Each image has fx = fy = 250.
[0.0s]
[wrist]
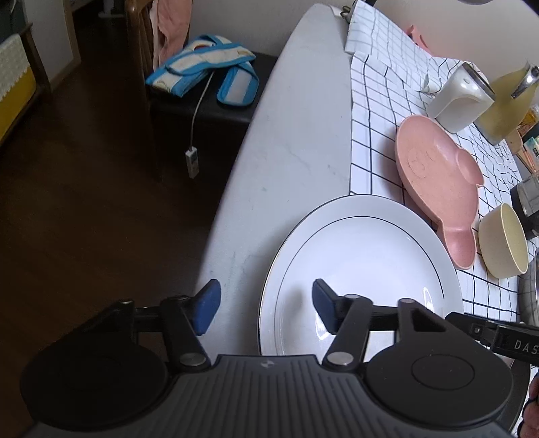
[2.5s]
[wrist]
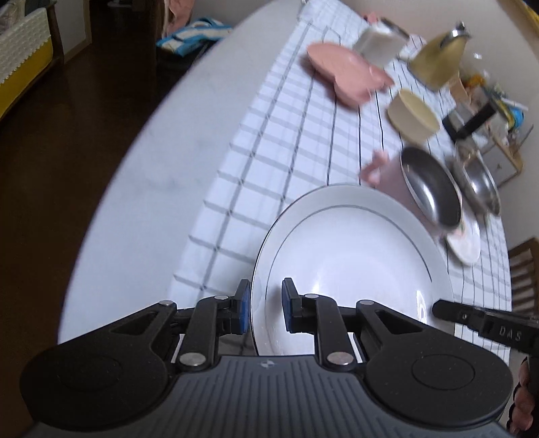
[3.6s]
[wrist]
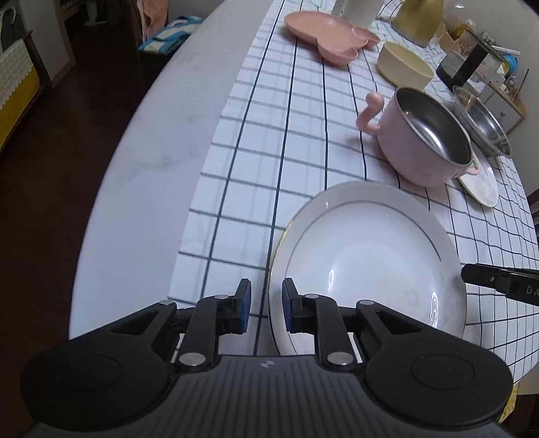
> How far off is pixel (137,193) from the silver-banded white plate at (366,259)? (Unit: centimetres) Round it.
21 cm
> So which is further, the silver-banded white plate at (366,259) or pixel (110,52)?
The farther one is pixel (110,52).
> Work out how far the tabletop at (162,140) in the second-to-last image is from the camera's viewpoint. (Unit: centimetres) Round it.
Looks like 25 cm.
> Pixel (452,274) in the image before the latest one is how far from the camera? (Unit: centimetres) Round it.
Maybe 32 cm.
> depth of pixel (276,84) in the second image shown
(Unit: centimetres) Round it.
Depth: 35 cm.
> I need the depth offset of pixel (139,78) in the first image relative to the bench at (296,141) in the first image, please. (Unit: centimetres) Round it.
It's 27 cm farther away.
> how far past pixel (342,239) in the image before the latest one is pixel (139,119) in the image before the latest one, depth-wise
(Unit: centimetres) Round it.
My estimate is 92 cm.
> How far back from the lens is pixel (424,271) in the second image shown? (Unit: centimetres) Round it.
It's roughly 20 cm from the lens.
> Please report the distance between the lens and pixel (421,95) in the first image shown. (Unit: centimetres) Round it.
That's 41 cm.
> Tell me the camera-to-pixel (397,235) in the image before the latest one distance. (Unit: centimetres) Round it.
20 cm from the camera.
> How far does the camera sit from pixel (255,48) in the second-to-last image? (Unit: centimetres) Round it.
Maybe 39 cm.
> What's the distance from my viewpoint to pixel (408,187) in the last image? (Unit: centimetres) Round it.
I'd estimate 27 cm.
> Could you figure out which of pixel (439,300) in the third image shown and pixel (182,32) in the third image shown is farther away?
I'd go with pixel (182,32) in the third image shown.
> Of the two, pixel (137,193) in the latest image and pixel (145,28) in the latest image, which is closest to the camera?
Pixel (137,193) in the latest image is nearer.
